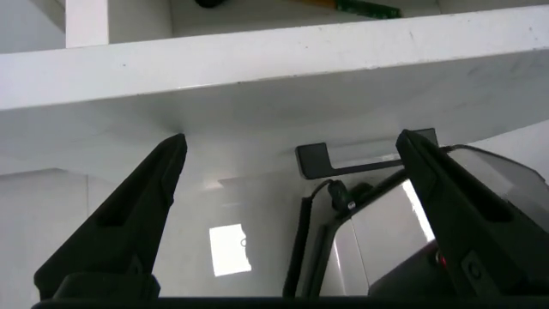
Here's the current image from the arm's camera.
Question: distance camera the spot at pixel <190, 261>
Answer in centimetres. Digits only.
Answer: 54.5

Question: distance camera the spot at pixel <224, 204>
Answer in centimetres. Digits only.
Answer: 56.2

Question: distance camera the spot at pixel <274, 72>
Answer in centimetres. Digits only.
Answer: 9.8

Question: distance camera the spot at pixel <14, 245>
Answer in centimetres. Digits only.
Answer: 51.5

Question: distance camera the spot at pixel <184, 283>
Answer in centimetres. Digits only.
Answer: 54.0

Question: distance camera the spot at pixel <392, 99>
Answer in centimetres. Digits only.
Answer: 12.8

Question: Tell me the distance between the camera and the spot at pixel <333, 118>. Answer in centimetres. Digits only.
Answer: 14.2

Question: Give me the direct distance from the spot at pixel <14, 245> to the spot at pixel <224, 204>. Answer in centimetres. Digits only.
Answer: 38.8

